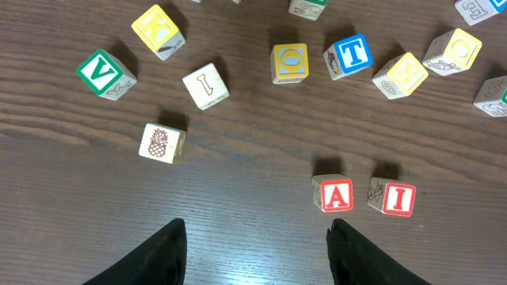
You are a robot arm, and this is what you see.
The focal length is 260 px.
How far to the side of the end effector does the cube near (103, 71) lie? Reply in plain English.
To line the gripper up with the cube near (103, 71), it needs to move 0.130 m left.
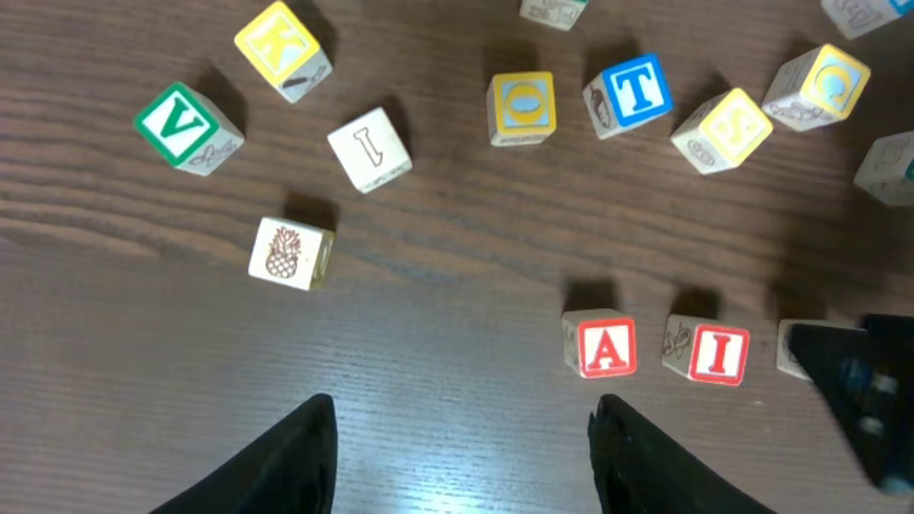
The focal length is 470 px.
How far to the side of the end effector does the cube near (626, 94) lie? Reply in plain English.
To line the gripper up with the cube near (626, 94), it needs to move 0.083 m right.
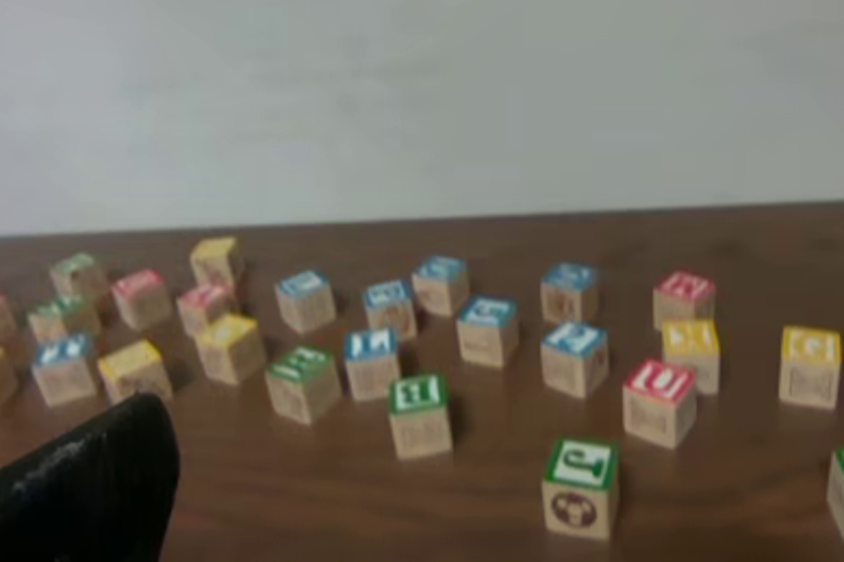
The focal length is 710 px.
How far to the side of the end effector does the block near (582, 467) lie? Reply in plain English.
To line the gripper up with the block near (582, 467), it needs to move 0.030 m right.
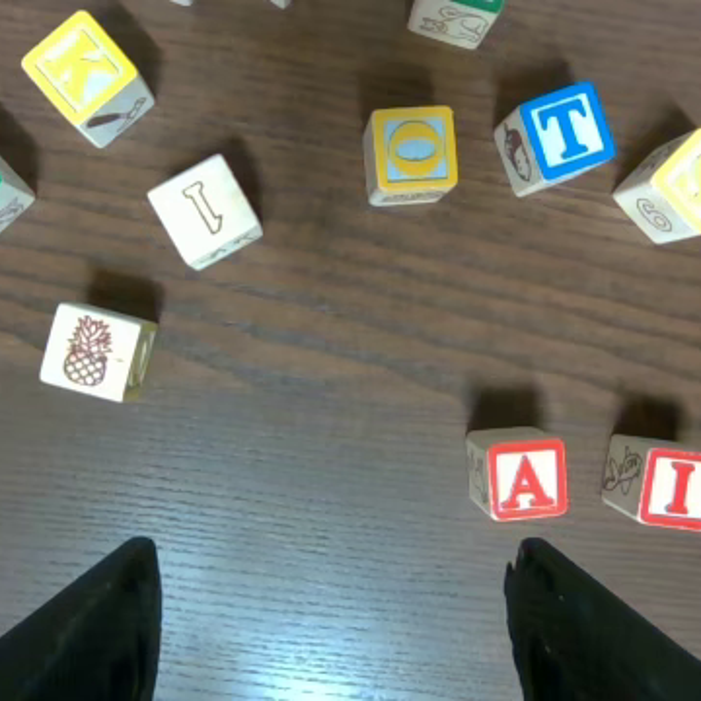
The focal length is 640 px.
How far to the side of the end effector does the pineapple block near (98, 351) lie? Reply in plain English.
To line the gripper up with the pineapple block near (98, 351), it needs to move 0.082 m left.
